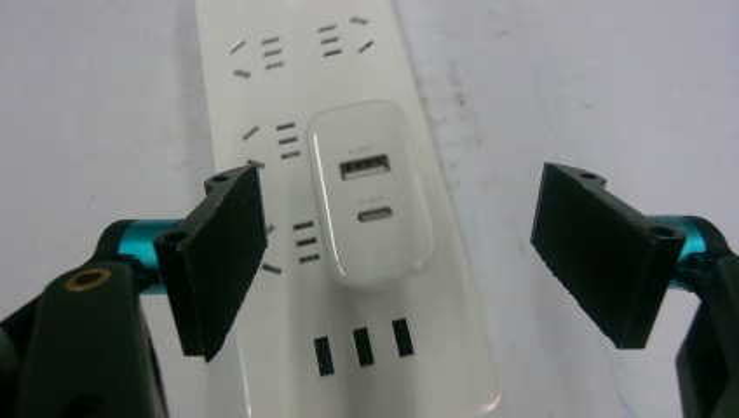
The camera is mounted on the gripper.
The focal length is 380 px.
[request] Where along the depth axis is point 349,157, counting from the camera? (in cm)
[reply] 14.8 cm
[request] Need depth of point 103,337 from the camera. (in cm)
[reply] 5.4 cm
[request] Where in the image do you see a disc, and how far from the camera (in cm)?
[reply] There isn't a disc in this view.
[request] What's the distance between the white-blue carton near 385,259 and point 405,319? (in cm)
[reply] No white-blue carton in view, so I can't say.
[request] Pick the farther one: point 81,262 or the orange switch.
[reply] I can't spot any orange switch.
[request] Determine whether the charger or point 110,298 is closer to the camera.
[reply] point 110,298
